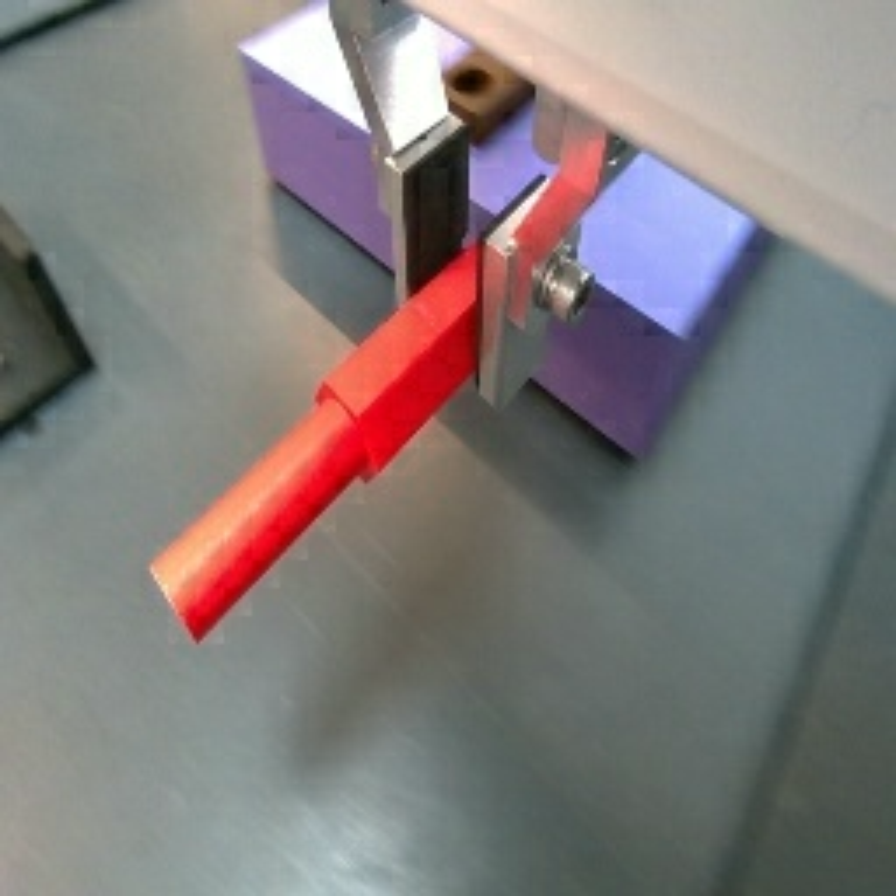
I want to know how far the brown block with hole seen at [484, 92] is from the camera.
223 mm

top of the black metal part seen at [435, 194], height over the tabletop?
98 mm

